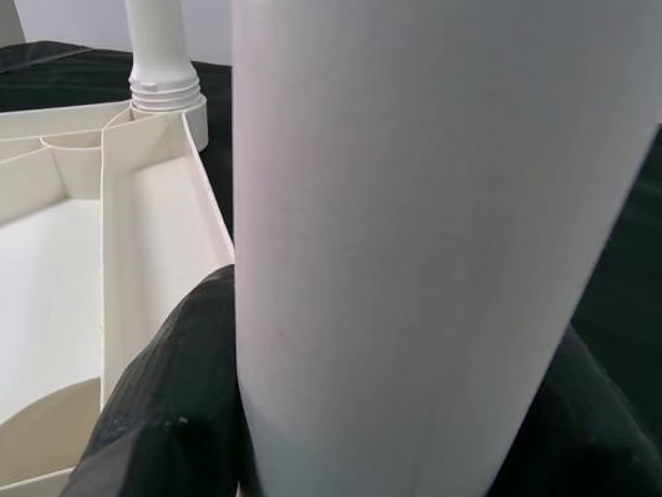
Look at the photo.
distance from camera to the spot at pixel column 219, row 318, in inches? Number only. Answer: 3
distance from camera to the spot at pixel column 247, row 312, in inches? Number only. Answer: 2
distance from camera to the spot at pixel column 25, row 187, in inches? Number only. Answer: 13
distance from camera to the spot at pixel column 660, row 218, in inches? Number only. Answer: 13
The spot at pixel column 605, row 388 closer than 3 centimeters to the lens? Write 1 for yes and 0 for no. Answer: 0
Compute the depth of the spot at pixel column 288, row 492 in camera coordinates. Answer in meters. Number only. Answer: 0.06
